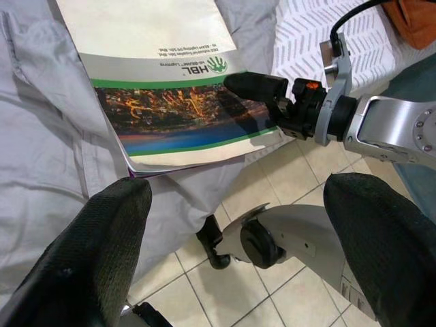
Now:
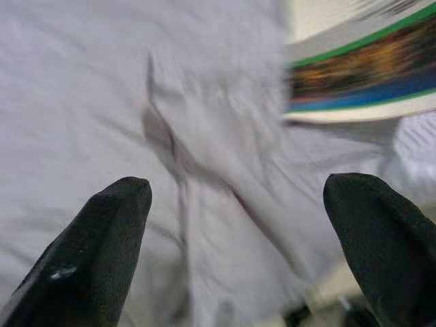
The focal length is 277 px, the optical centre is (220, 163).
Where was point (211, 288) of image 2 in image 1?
hidden
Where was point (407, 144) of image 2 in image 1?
hidden
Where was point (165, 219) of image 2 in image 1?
[68, 172]
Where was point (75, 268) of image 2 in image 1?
on the gripper
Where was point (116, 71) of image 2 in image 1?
out of view
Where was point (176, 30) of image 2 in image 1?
out of view
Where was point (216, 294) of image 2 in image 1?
hidden
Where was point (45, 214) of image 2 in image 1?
out of view
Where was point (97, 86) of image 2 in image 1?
out of view
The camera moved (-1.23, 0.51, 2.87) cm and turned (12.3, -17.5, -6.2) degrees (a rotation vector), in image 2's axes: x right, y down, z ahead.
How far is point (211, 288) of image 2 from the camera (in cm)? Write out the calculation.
Match in image 1: hidden, so can't triangulate
Estimated depth ≈ 22.2 cm
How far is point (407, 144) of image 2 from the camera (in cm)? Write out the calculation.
Match in image 1: hidden, so can't triangulate
Estimated depth ≈ 34.5 cm
